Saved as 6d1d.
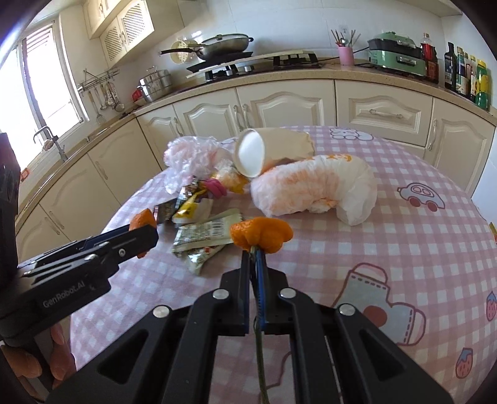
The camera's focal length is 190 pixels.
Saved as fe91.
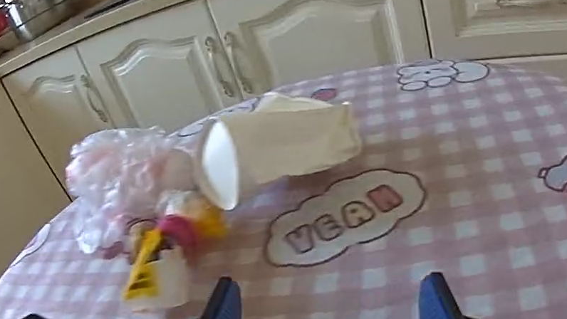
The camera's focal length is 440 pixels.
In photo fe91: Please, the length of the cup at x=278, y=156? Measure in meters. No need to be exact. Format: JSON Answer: {"value_m": 0.11}
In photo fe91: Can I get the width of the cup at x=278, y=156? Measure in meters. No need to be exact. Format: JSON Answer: {"value_m": 0.04}
